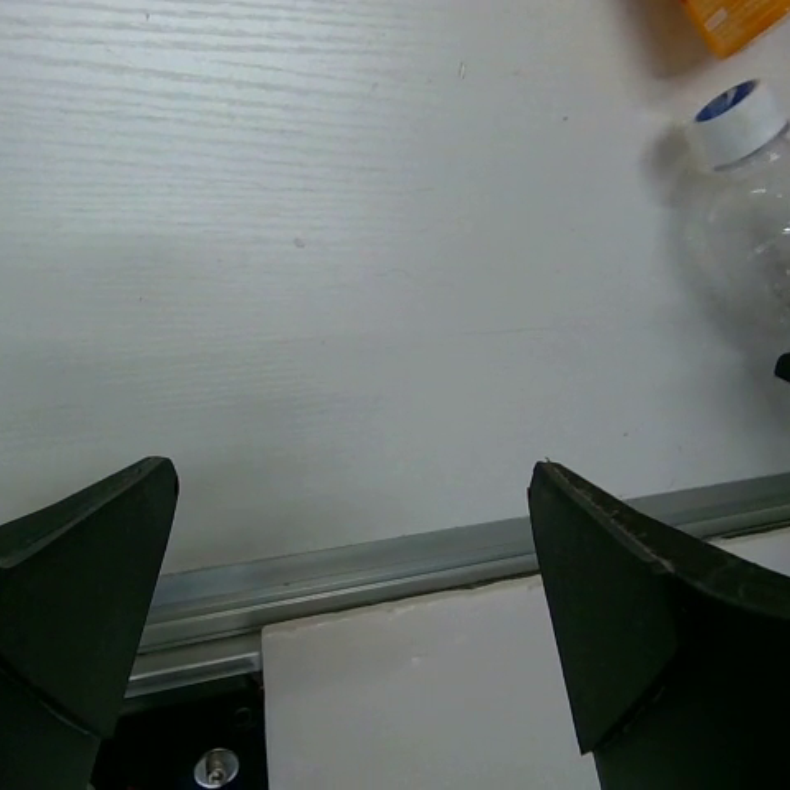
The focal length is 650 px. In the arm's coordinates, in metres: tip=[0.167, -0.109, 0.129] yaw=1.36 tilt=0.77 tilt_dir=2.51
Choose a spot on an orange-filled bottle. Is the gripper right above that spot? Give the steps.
Orange-filled bottle: at (723, 33)
Spot straight below the gripper: (252, 389)
Gap right in the picture: about 0.177 m
Gap up in the picture: about 0.137 m
Picture right, in the arm's axes = (cos(yaw), sin(yaw)) = (cos(1.36), sin(1.36)) = (0.209, 0.978)
Picture up, in the arm's axes = (-sin(yaw), cos(yaw)) = (-0.978, 0.209)
Move = gap right * picture right + gap up * picture up = 0.177 * (0.209, 0.978) + 0.137 * (-0.978, 0.209) = (-0.097, 0.202) m
New position = tip + move = (0.167, -0.109) + (-0.097, 0.202) = (0.070, 0.093) m
Length of the move = sqrt((-0.097)^2 + 0.202^2) = 0.224 m
Lined up (within 0.02 m)? 0.224 >= 0.02, so no
